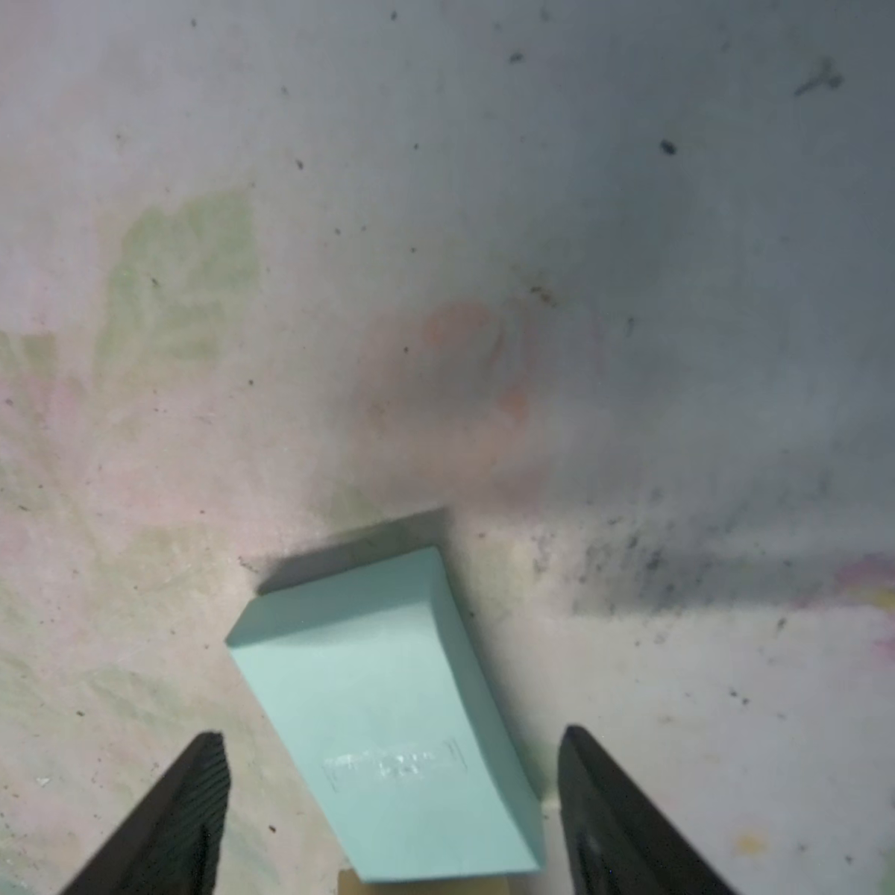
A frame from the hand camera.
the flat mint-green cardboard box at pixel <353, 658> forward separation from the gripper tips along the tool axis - 0.7 in
